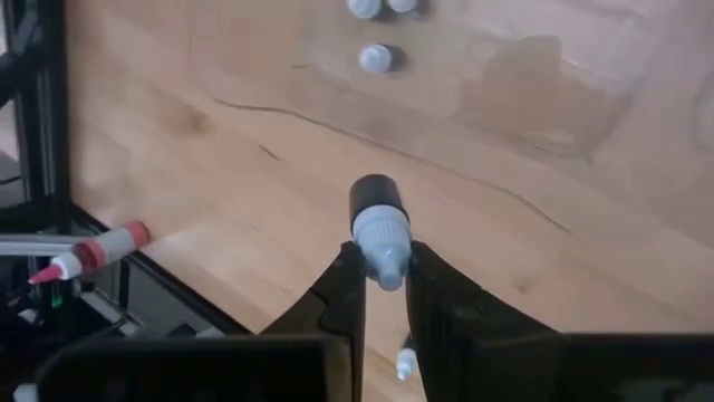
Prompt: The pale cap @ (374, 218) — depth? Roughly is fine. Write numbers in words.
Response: Eleven centimetres

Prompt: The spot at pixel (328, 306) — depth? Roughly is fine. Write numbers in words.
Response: Six centimetres

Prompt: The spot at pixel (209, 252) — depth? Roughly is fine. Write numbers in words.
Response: Forty-three centimetres

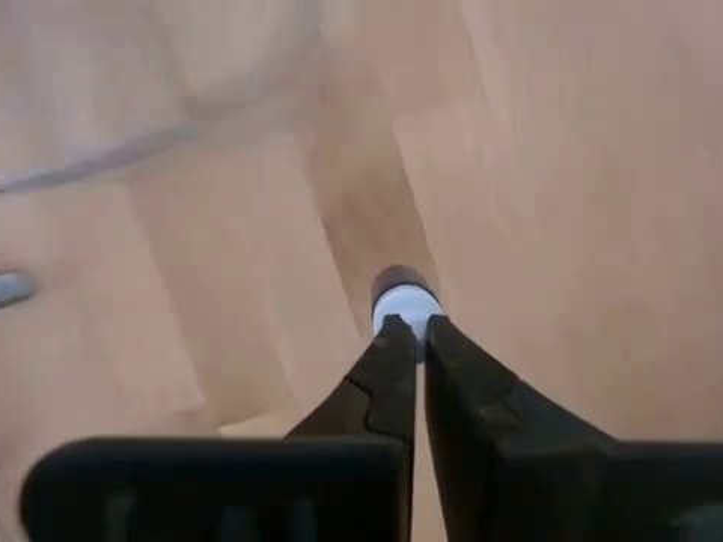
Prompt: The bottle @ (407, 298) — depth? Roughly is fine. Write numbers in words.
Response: Twelve centimetres

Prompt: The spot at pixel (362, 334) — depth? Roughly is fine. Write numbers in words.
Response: Twenty-six centimetres

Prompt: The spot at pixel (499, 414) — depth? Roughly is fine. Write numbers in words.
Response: Six centimetres

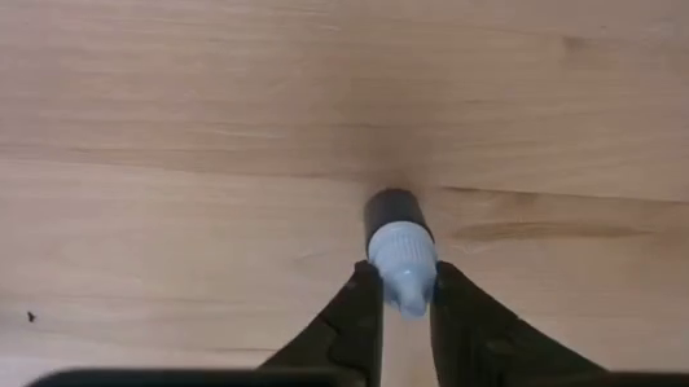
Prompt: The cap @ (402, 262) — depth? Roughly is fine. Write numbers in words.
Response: Ten centimetres

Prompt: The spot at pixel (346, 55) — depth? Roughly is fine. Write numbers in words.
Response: Twelve centimetres

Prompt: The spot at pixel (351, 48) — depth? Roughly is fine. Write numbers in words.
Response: Twelve centimetres

